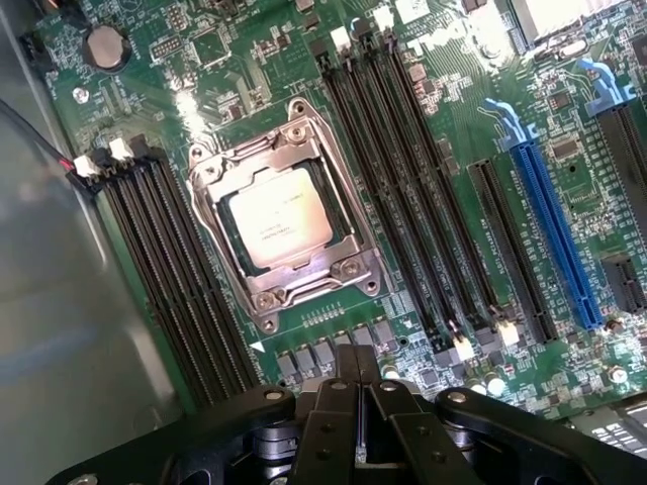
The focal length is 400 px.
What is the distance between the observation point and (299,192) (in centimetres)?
18.9

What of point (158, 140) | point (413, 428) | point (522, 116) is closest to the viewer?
point (413, 428)

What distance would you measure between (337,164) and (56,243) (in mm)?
133

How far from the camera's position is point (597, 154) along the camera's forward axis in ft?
0.591

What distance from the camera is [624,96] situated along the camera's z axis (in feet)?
0.533

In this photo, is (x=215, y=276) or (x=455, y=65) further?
(x=215, y=276)

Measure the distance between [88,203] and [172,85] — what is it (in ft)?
0.245

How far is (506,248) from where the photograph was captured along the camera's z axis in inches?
7.15

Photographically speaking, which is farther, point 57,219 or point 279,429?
point 57,219

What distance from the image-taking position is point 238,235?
0.199 metres

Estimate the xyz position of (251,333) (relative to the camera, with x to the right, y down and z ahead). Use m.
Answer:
(-0.037, 0.045, 0.206)

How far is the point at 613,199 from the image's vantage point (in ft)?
0.594

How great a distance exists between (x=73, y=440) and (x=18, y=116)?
0.144 m

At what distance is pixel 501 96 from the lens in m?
0.182

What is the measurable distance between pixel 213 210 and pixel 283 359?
0.269 ft

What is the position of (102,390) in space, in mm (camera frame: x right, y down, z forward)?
(-97, 63, 173)

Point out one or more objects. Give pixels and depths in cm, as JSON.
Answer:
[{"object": "cpu", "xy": [279, 215], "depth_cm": 19.1}]

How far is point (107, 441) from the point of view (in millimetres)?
167
